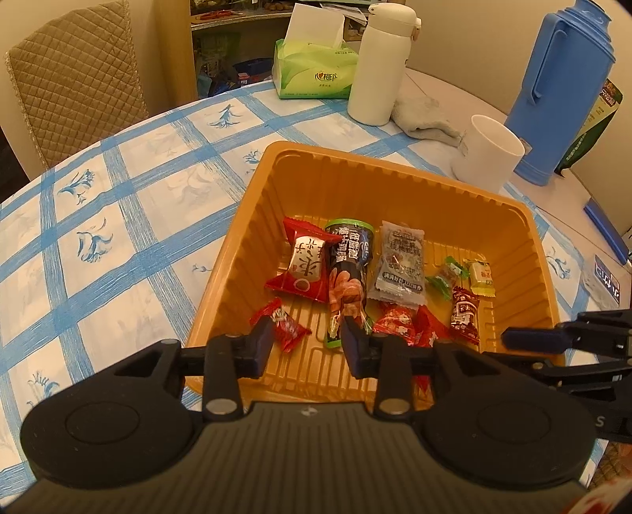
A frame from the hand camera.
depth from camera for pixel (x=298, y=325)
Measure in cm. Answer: 21.3
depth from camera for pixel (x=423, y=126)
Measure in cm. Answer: 38.3
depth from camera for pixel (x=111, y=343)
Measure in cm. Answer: 19.8
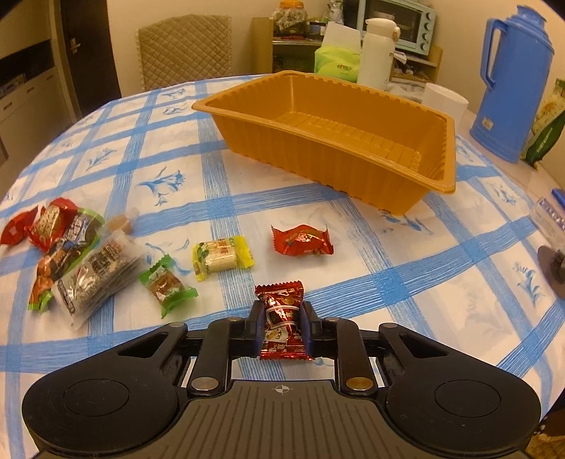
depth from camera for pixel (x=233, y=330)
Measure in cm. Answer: 8.9
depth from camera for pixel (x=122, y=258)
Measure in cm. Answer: 17.3
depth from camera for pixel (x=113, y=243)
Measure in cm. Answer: 18.2
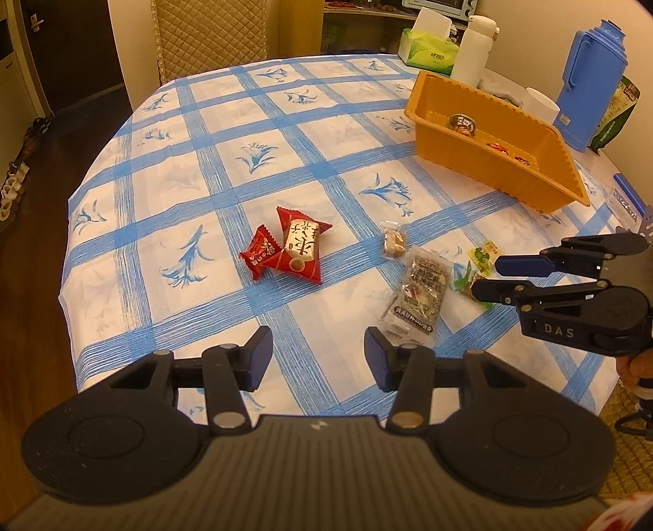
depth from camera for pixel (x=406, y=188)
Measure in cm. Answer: 33.4
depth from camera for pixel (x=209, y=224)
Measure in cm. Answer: 28.4
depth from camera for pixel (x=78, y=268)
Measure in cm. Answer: 24.2
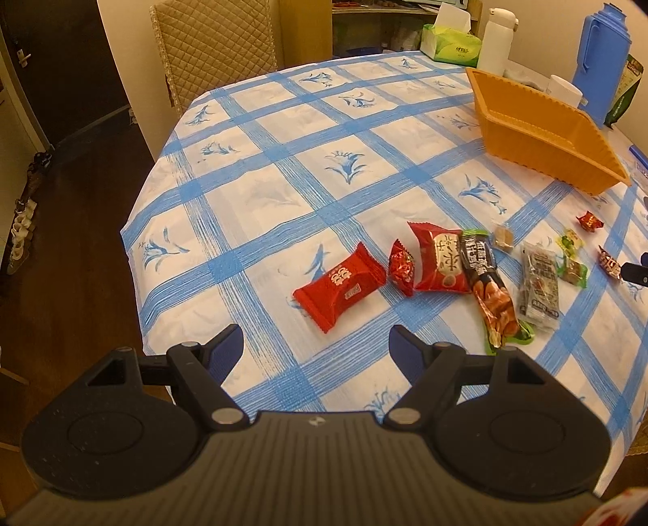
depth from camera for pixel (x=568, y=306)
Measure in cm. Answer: 22.0
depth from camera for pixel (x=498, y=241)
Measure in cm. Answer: 25.2
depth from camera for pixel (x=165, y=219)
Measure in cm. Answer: 29.5
